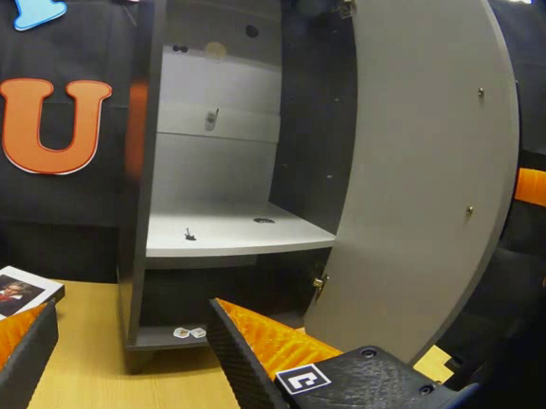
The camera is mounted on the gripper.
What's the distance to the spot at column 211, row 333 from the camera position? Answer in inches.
The distance from the camera to the spot at column 211, row 333 is 5.8 inches.
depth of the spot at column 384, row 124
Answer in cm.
The depth of the spot at column 384, row 124 is 47.1 centimetres.
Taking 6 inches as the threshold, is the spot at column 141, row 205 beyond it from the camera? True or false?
True
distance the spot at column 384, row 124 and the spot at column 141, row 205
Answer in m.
distance from the spot at column 384, row 124 to the spot at column 141, row 205 is roughly 0.402 metres
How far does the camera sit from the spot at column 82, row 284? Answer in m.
From where the picture was taken, the spot at column 82, row 284 is about 0.707 metres away.
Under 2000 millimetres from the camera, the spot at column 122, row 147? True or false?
True
